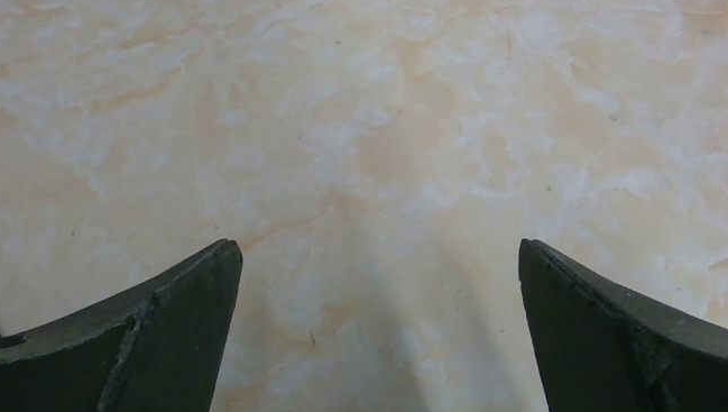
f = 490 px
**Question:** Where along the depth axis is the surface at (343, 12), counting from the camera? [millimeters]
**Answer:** The camera is 324 mm from the surface at (343, 12).

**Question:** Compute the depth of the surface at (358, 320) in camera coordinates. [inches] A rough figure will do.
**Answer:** 8 in from the camera.

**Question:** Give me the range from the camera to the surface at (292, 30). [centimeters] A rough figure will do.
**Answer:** Maybe 32 cm.

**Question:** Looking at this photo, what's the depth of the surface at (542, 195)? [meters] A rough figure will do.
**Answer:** It's about 0.24 m away.

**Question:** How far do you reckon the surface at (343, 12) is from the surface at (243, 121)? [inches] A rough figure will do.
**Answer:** I get 4 in.

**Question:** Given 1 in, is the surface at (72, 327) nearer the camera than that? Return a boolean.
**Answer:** False

